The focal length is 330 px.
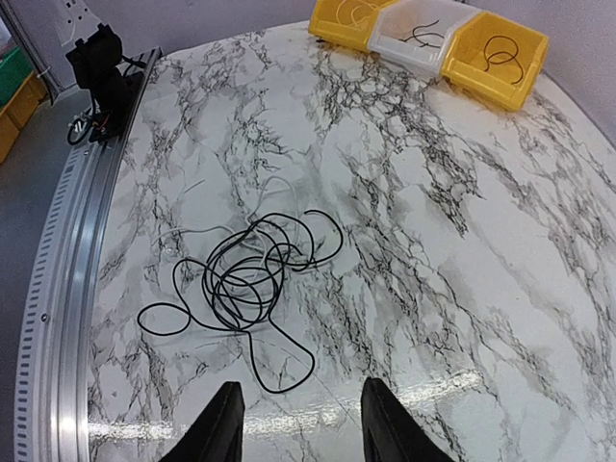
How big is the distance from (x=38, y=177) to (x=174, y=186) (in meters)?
0.322

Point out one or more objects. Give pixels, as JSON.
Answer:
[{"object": "loose black wire", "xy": [501, 54]}]

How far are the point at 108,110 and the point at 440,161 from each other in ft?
1.728

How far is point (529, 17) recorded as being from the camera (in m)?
0.434

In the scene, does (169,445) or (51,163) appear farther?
(51,163)

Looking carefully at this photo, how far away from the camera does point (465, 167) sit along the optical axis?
333 millimetres

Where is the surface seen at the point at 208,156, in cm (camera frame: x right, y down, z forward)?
(-11.4, -8.9, 39.5)

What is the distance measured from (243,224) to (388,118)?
0.222 m

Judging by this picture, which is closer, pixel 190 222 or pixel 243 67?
pixel 190 222

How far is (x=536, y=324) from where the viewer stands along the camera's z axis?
0.758 feet

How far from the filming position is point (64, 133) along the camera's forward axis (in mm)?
515

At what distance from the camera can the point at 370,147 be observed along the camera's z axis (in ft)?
1.200

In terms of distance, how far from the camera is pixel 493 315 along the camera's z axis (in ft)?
0.801

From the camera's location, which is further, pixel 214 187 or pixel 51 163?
pixel 51 163

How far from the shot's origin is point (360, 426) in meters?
0.216

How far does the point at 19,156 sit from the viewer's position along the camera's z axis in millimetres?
516

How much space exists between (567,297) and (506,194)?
0.126 m

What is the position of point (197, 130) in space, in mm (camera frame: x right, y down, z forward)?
(-141, -135, 429)
